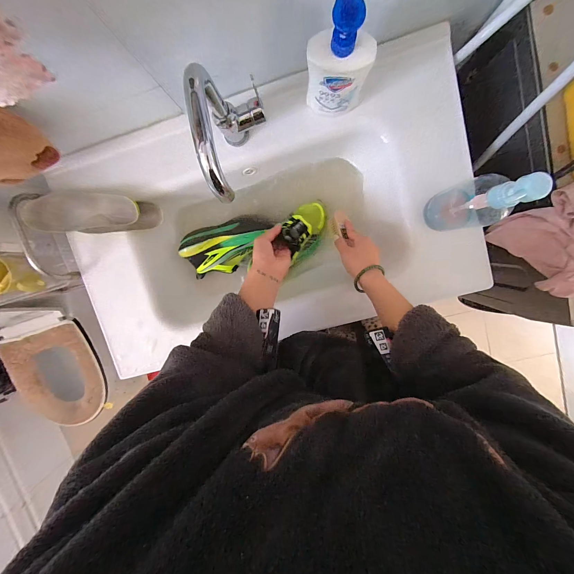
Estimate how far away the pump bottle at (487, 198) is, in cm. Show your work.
Opposite edges: (425, 223), (550, 175)
True size ≈ 19.5 cm
Apparent size = √((550 - 425)² + (223 - 175)²) = 134 px
Focal length ≈ 270 px
Distance = focal length · true size / apparent size = 270 · 19.5 / 134 = 39.3 cm
